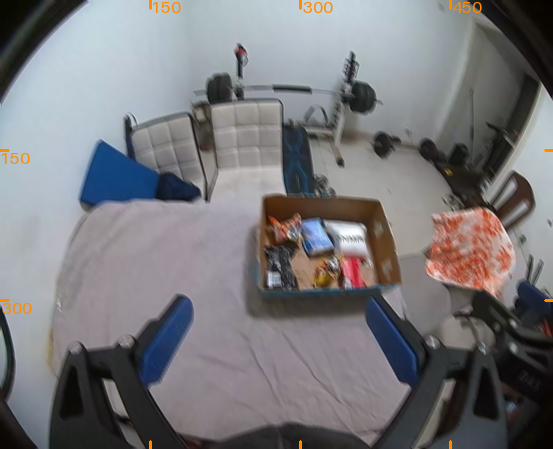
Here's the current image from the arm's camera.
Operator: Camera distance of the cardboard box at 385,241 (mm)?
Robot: 530
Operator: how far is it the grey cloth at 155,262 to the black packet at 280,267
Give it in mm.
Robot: 374
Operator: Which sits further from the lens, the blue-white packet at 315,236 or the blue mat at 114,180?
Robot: blue mat
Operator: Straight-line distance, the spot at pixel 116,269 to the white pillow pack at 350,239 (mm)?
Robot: 717
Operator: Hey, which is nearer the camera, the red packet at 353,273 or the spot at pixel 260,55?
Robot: red packet at 353,273
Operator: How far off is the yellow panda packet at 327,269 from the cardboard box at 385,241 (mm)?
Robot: 185
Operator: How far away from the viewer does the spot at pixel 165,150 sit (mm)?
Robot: 1010
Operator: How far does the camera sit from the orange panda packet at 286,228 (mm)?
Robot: 566
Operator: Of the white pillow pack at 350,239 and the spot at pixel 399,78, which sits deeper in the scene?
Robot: spot at pixel 399,78
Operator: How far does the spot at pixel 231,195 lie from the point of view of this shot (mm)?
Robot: 1136
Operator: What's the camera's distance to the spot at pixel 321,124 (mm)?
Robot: 2137
